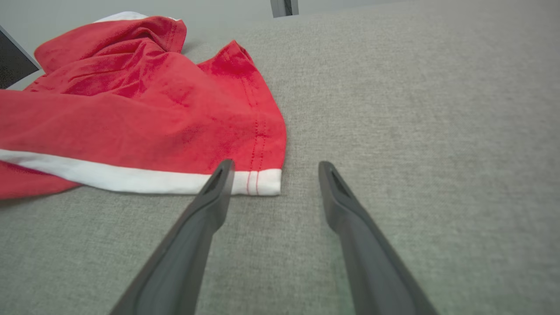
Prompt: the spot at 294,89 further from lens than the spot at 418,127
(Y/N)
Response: Y

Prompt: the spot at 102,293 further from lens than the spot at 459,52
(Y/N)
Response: N

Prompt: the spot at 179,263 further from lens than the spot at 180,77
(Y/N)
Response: N

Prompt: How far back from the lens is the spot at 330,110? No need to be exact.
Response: 0.14 m

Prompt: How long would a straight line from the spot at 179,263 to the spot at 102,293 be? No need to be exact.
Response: 0.07 m

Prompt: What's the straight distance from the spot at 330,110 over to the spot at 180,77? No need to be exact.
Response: 0.11 m

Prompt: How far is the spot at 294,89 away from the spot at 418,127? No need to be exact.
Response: 0.09 m

